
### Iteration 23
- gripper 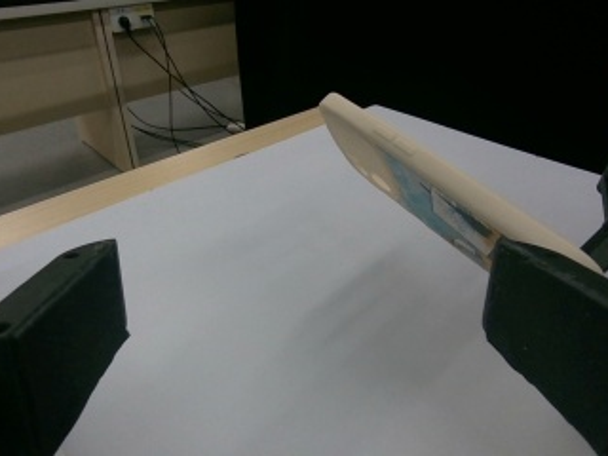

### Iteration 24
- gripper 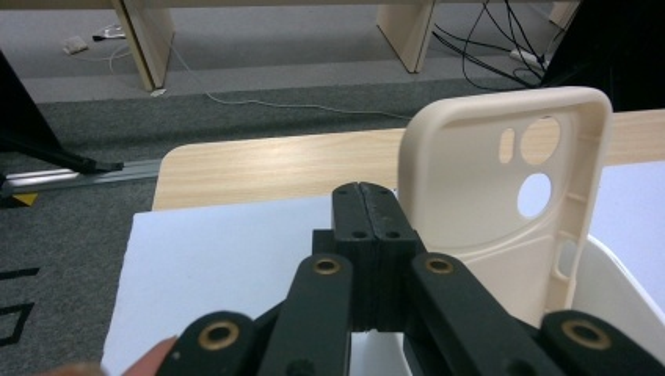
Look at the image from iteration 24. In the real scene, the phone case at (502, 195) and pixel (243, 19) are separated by 1.969 m, point to point.
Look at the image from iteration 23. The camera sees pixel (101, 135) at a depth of 1.355 m.
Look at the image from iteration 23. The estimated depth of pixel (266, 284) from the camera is 0.340 m.
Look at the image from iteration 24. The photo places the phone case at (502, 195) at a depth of 0.124 m.
